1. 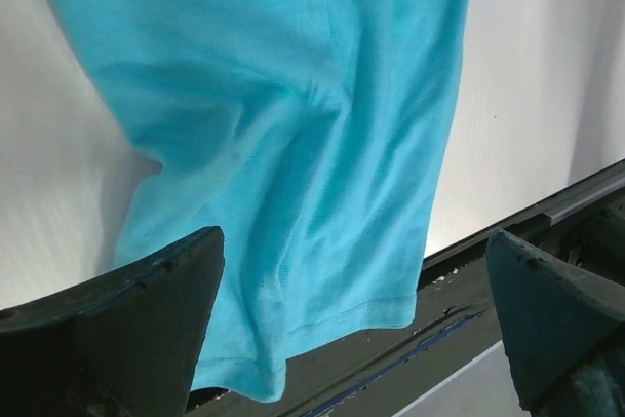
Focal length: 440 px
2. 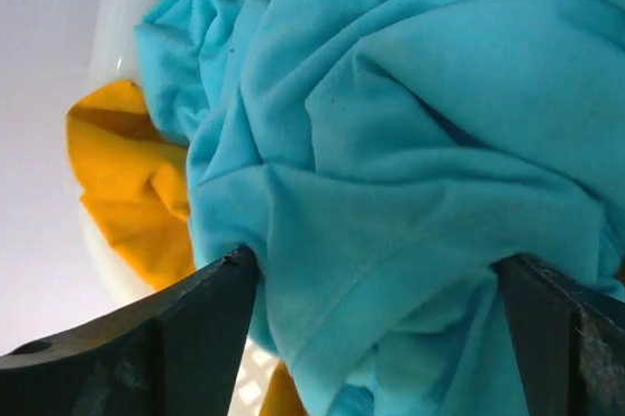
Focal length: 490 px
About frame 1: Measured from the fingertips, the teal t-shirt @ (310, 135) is 0.08 m away.
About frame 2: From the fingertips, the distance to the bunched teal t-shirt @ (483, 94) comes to 0.06 m.
